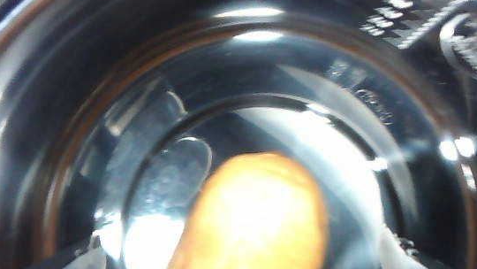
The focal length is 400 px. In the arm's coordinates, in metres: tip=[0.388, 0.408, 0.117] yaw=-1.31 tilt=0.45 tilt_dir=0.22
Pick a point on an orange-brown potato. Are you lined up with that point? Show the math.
Orange-brown potato: pixel (238, 258)
Going straight down, the gripper lands at: (245, 245)
Gap right in the picture ≈ -0.002 m
Gap up in the picture ≈ -0.004 m
Picture right, in the arm's axes = (cos(yaw), sin(yaw)) = (cos(-1.31), sin(-1.31)) = (0.258, -0.966)
Picture up, in the arm's axes = (-sin(yaw), cos(yaw)) = (0.966, 0.258)
Move = gap right × picture right + gap up × picture up = -0.002 × (0.258, -0.966) + (-0.004) × (0.966, 0.258) = (-0.004, 0.001) m
Target = tip + move = (0.388, 0.408) + (-0.004, 0.001) = (0.384, 0.409) m
Distance to move = √((-0.004)² + 0.001²) = 0.004 m
Lined up (within 0.02 m)? 0.004 < 0.02, so yes
